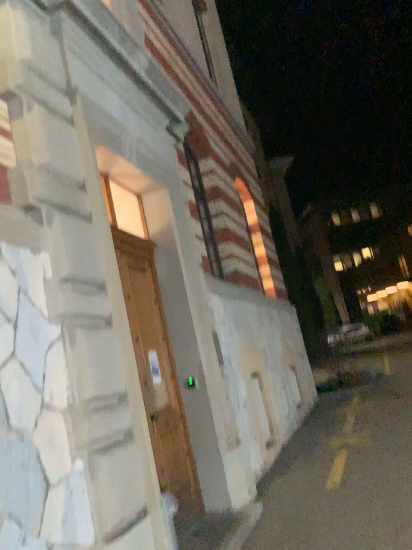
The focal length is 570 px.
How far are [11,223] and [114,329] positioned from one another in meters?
1.08

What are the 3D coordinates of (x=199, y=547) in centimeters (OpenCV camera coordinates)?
(-5, 205, 434)

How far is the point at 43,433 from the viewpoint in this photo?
3.06 m

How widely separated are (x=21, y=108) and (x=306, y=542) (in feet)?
12.5

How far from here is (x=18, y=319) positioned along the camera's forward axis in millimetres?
3110

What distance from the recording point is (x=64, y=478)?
3.16 m

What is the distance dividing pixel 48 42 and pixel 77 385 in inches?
99.4

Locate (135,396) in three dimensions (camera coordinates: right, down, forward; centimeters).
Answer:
(-49, 85, 402)

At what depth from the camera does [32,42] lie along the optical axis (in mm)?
4012

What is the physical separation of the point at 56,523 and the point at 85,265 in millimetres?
1633

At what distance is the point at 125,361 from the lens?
13.1 feet

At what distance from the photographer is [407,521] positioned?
4.45 metres

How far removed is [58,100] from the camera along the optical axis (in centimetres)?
410

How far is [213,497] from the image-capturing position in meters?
4.97

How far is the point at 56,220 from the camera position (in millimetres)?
3719

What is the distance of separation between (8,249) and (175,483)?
2.48 meters

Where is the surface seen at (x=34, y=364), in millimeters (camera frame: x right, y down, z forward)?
(-949, 495, 3154)

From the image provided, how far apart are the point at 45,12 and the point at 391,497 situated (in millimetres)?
4822
